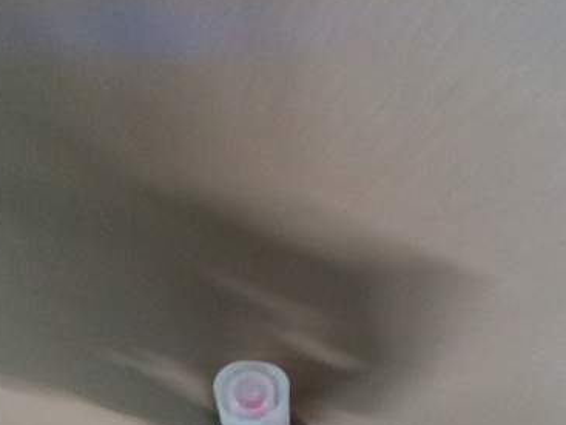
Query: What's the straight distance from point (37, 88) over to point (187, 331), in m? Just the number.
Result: 0.058
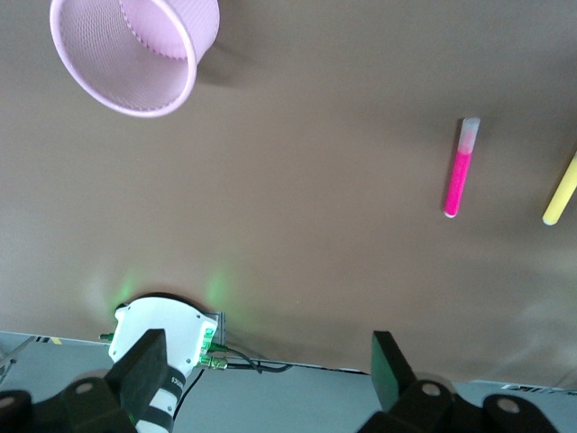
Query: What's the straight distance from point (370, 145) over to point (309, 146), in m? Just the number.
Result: 0.065
